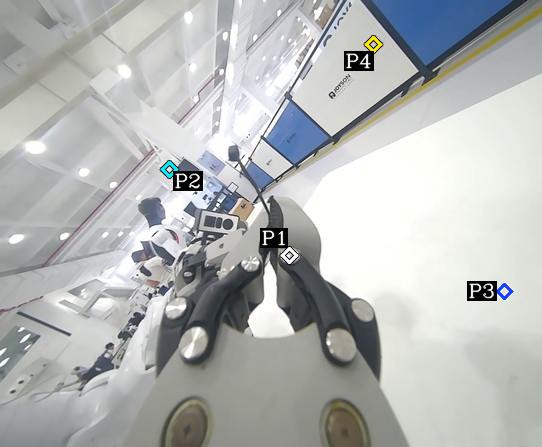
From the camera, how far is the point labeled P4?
6.6 ft

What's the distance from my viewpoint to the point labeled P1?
0.3 ft

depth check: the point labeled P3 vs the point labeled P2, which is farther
The point labeled P2

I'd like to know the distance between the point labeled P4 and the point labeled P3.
8.8 ft

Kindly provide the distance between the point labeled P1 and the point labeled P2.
20.7 ft

